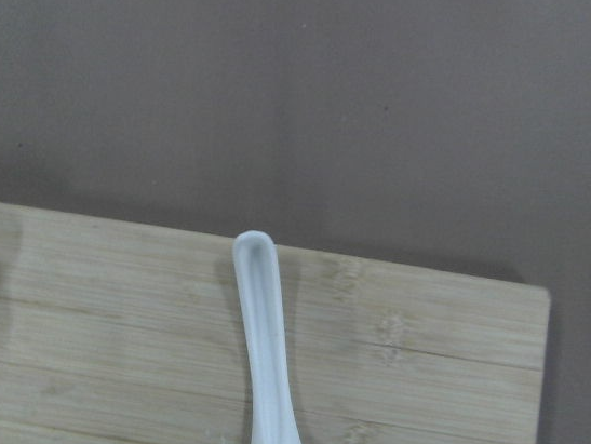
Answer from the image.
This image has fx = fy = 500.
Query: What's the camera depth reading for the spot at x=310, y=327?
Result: 20.3 cm
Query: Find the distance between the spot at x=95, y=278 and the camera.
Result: 20.5 cm
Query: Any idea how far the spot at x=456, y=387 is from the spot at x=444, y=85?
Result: 13.0 cm
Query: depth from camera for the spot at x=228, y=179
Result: 22.3 cm
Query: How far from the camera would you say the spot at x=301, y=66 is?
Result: 22.7 cm
